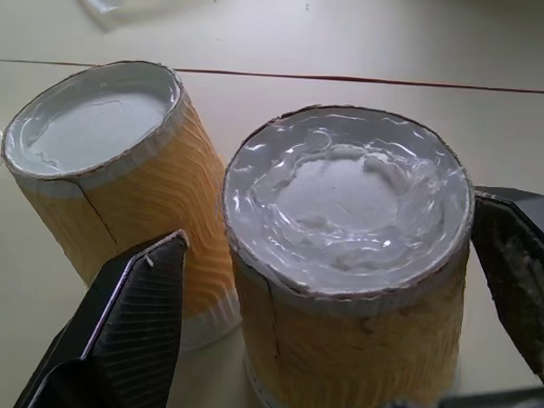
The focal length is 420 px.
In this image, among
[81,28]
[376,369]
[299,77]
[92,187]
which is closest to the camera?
[376,369]

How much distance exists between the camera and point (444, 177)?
7.9 centimetres

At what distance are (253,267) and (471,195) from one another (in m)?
0.042

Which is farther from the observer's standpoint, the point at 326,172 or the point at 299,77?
the point at 299,77

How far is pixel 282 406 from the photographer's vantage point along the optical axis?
0.333ft

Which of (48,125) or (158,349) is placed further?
(48,125)

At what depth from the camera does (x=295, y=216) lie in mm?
82

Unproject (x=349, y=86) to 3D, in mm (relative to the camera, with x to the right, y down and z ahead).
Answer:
(47, -71, 251)

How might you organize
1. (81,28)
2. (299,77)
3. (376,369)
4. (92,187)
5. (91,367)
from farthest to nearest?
(81,28) > (299,77) > (92,187) > (376,369) > (91,367)

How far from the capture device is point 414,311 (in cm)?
7.3

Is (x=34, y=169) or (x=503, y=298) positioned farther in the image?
(x=34, y=169)

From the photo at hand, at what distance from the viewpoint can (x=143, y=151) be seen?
106 mm

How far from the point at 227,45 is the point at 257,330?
0.856 feet

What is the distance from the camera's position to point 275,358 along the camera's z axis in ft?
0.291

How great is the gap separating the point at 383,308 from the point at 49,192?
3.34 inches

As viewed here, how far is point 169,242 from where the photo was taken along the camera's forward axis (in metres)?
0.100

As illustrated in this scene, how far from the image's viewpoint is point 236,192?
8.5 cm

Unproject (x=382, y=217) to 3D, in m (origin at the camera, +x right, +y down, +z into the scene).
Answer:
(0.021, 0.002, 0.079)

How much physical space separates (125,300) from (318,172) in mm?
45

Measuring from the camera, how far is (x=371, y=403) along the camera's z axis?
8.2cm

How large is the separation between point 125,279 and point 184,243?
0.108 feet

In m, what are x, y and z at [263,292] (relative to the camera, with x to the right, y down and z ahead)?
(-0.002, 0.016, 0.077)

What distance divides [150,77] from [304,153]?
0.204ft
